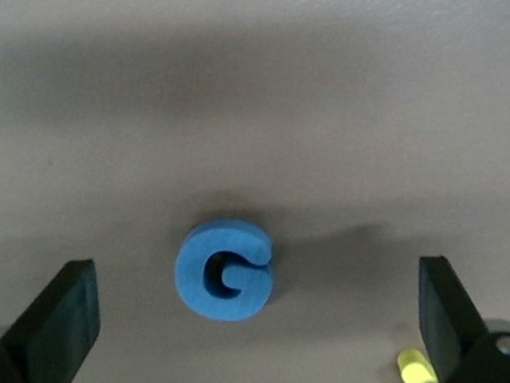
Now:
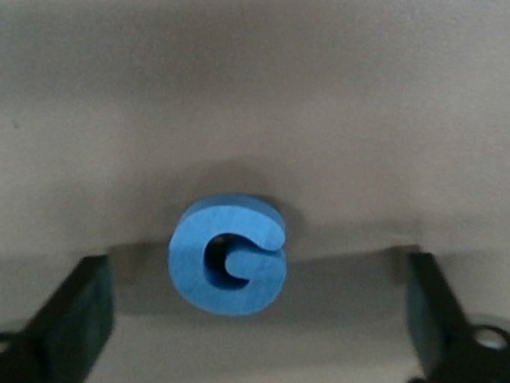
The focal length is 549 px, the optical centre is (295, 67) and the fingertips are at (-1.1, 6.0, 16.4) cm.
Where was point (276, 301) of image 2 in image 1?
[264, 307]
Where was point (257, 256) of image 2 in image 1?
[248, 270]
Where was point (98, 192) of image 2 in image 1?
[102, 200]
